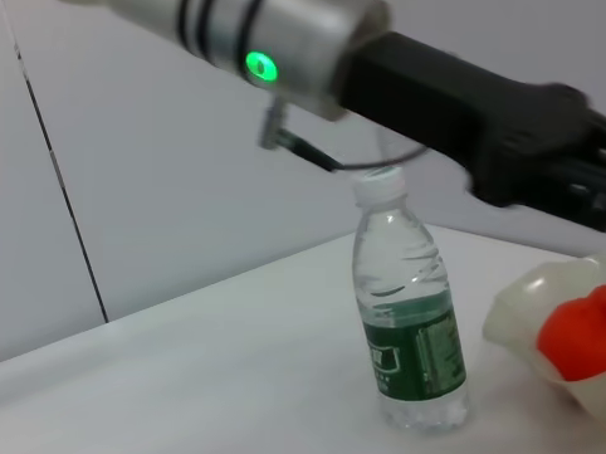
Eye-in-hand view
In real life, the bottle is about 178 mm long.
